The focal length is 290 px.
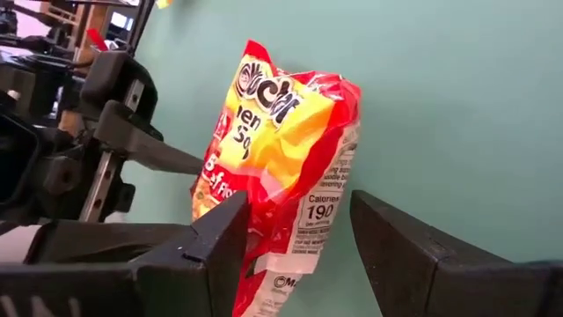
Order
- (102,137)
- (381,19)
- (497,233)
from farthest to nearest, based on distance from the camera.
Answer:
(102,137), (381,19), (497,233)

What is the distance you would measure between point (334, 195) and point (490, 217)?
5.2cm

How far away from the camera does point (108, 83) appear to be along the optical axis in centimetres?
19.2

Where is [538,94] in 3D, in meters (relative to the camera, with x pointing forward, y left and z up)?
(0.093, -0.084, 0.021)

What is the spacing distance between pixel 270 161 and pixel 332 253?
0.203 ft

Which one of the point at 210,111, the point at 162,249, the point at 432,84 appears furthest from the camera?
the point at 210,111

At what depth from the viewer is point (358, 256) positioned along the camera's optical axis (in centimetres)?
13.0

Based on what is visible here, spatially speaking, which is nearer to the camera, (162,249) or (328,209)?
(162,249)

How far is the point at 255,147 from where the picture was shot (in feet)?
0.394

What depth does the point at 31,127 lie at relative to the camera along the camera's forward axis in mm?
168

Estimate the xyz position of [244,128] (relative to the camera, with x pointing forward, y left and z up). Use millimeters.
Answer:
(132, 17, 15)

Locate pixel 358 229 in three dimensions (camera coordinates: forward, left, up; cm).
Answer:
(10.2, -2.8, -2.5)

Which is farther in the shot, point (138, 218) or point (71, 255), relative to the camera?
point (138, 218)

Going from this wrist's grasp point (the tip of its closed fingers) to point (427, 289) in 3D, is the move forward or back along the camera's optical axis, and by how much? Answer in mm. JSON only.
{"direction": "back", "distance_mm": 44}

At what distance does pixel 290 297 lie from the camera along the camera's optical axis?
0.509ft

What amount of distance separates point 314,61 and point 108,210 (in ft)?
0.577

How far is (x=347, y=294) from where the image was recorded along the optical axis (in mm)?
131

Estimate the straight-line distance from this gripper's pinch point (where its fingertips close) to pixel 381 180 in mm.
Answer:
40

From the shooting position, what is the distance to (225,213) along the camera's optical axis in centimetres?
8.5

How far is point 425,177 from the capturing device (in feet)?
0.376

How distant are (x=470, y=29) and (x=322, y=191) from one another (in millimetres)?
87

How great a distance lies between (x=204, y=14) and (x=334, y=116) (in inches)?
11.31

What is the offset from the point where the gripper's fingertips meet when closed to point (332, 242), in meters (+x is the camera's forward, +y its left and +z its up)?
(0.032, -0.015, -0.022)

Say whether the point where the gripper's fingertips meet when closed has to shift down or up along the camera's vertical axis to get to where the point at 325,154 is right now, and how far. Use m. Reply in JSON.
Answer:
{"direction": "up", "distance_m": 0.020}

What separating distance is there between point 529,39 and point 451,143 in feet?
0.138

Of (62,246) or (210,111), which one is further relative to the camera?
(210,111)

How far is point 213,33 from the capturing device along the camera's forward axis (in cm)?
29.2
